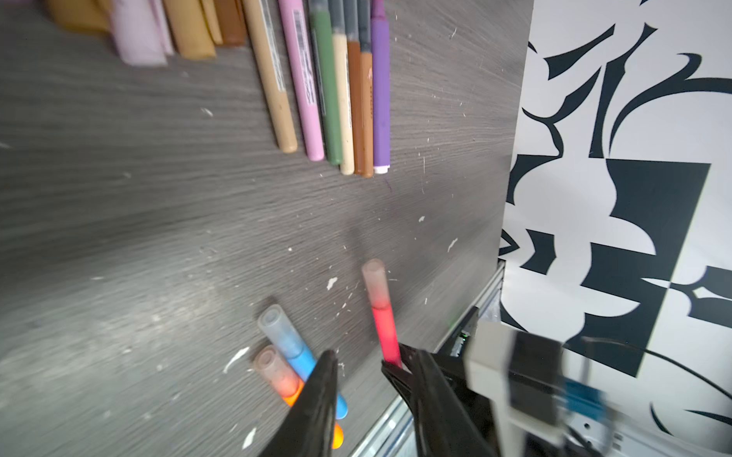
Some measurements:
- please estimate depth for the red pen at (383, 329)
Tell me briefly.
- Approximately 21.5 centimetres.
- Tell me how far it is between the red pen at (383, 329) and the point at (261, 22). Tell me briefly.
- It's about 20.3 centimetres.
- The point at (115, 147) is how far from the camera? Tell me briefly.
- About 10.2 centimetres from the camera.
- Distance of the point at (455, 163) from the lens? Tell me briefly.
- It's about 33.7 centimetres away.
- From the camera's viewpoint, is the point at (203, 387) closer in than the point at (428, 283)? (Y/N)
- Y
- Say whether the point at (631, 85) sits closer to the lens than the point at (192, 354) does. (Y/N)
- N
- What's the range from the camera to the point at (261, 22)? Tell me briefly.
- 12.1 centimetres or so.
